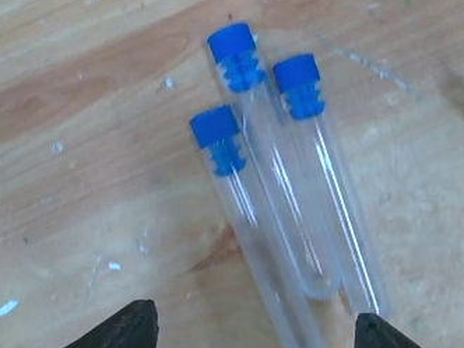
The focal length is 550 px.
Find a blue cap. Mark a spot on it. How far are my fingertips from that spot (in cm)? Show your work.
Where the fingertips would meet: at (253, 321), depth ≈ 14.9 cm
Blue cap: at (234, 39), depth ≈ 15.3 cm
Ahead = object depth − fingertip depth = 15.3 − 14.9 = 0.4 cm
Right of the fingertips ≈ -0.5 cm
Down from the fingertips ≈ -7.9 cm
Straight-line distance = √(ahead² + right² + down²) = √(0.4² + (-0.5)² + (-7.9)²) = 7.9 cm
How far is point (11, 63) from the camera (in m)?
0.164
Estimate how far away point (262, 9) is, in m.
0.162
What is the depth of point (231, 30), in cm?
15.3
